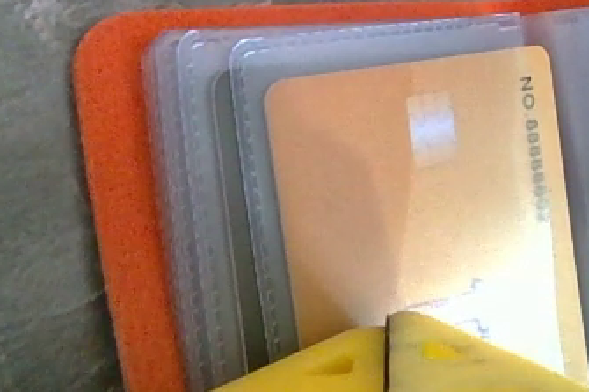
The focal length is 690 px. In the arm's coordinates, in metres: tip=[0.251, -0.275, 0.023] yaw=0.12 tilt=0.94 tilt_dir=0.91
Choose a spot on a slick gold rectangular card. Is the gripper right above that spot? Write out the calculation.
Slick gold rectangular card: at (398, 185)
Spot straight below the gripper: (333, 341)
Gap right in the image ≈ 0.002 m
Gap up in the image ≈ 0.023 m
Image right, in the arm's axes = (cos(yaw), sin(yaw)) = (cos(0.12), sin(0.12)) = (0.993, 0.120)
Image up, in the arm's axes = (-sin(yaw), cos(yaw)) = (-0.120, 0.993)
Move = gap right · image right + gap up · image up = 0.002 · (0.993, 0.120) + 0.023 · (-0.120, 0.993) = (-0.001, 0.023) m
Target = tip + move = (0.251, -0.275) + (-0.001, 0.023) = (0.250, -0.252) m
Length of the move = √((-0.001)² + 0.023²) = 0.023 m
Lined up (within 0.02 m)? 0.023 ≥ 0.02, so no
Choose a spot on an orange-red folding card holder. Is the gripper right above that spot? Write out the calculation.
Orange-red folding card holder: at (108, 203)
Spot straight below the gripper: (333, 341)
Gap right in the image ≈ -0.035 m
Gap up in the image ≈ 0.020 m
Image right, in the arm's axes = (cos(yaw), sin(yaw)) = (cos(0.12), sin(0.12)) = (0.993, 0.120)
Image up, in the arm's axes = (-sin(yaw), cos(yaw)) = (-0.120, 0.993)
Move = gap right · image right + gap up · image up = -0.035 · (0.993, 0.120) + 0.020 · (-0.120, 0.993) = (-0.037, 0.016) m
Target = tip + move = (0.251, -0.275) + (-0.037, 0.016) = (0.214, -0.259) m
Length of the move = √((-0.037)² + 0.016²) = 0.040 m
Lined up (within 0.02 m)? 0.040 ≥ 0.02, so no
